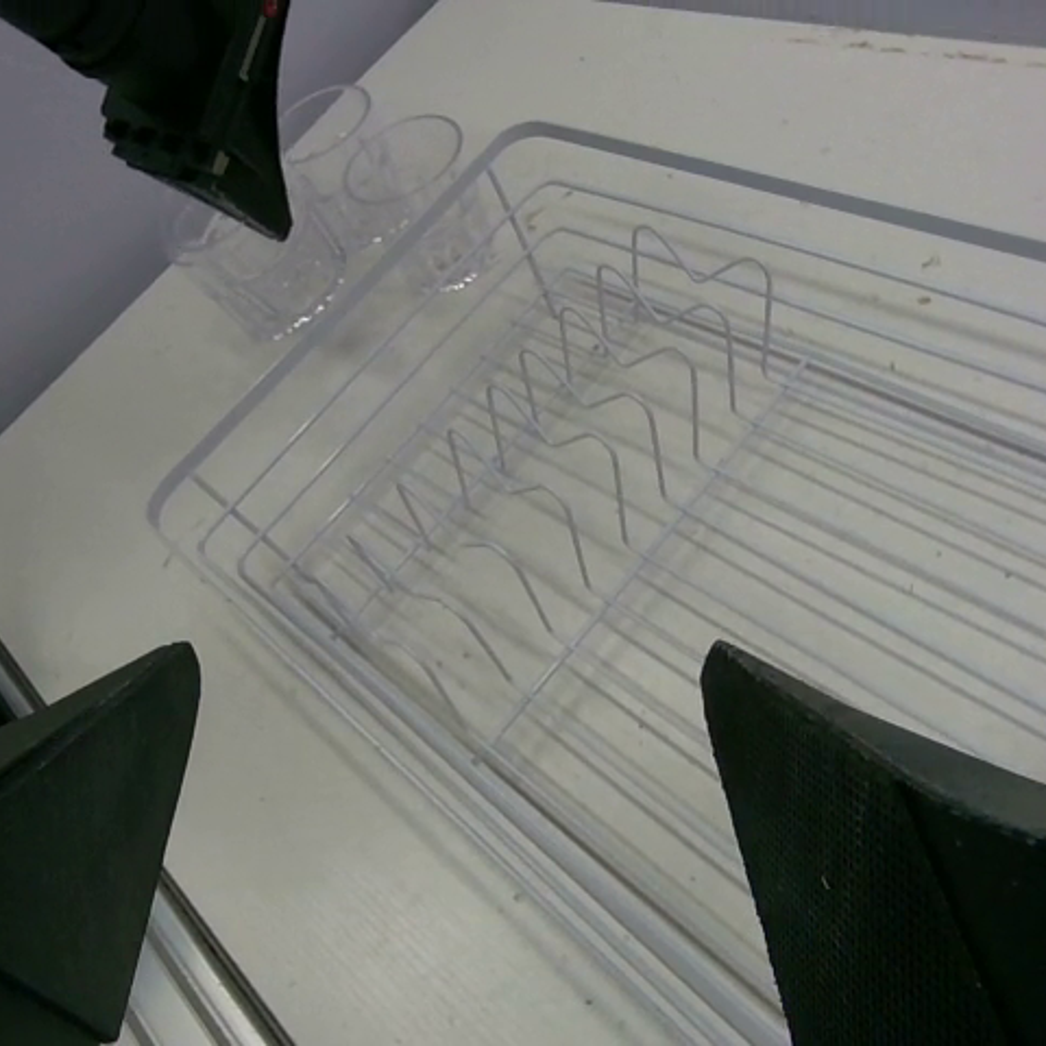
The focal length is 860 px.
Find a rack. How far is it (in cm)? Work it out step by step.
Pixel: (683, 430)
Edges: (477, 818), (1029, 242)
Span in the image = √((1029 − 477)² + (818 − 242)²) = 798 px
True span ≈ 40.7 cm
Depth = focal length × true span / span in the image = 860 × 40.7 / 798 = 43.9 cm
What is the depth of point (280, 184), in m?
0.436
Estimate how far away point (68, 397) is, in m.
0.705
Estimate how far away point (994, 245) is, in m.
0.445
